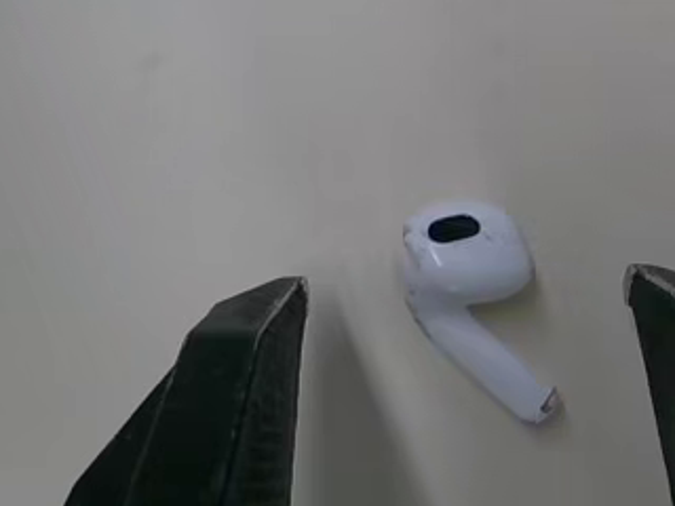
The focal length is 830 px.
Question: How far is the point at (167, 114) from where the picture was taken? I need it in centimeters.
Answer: Estimated at 12.0 centimeters.

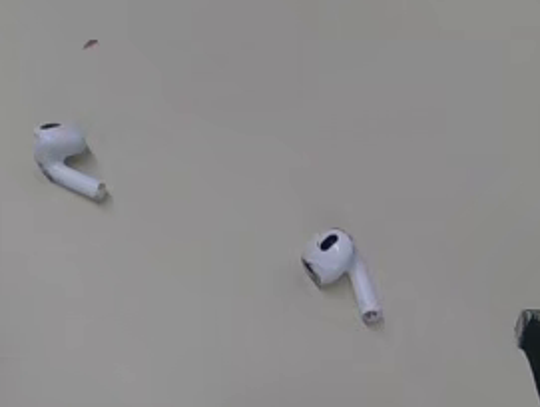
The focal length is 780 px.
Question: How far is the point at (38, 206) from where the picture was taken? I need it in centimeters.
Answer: Estimated at 23.5 centimeters.

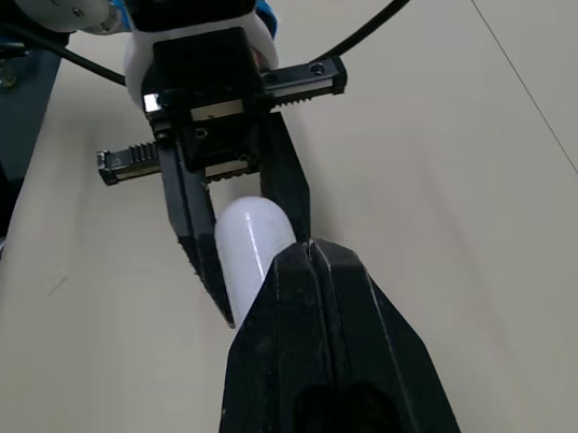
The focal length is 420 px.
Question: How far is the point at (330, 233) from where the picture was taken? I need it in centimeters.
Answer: Estimated at 26.0 centimeters.

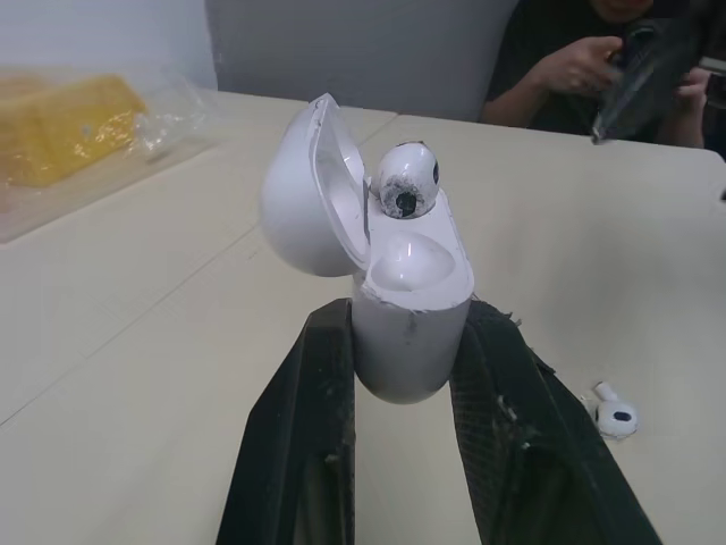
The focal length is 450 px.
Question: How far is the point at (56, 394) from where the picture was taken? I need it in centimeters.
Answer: Estimated at 20.9 centimeters.

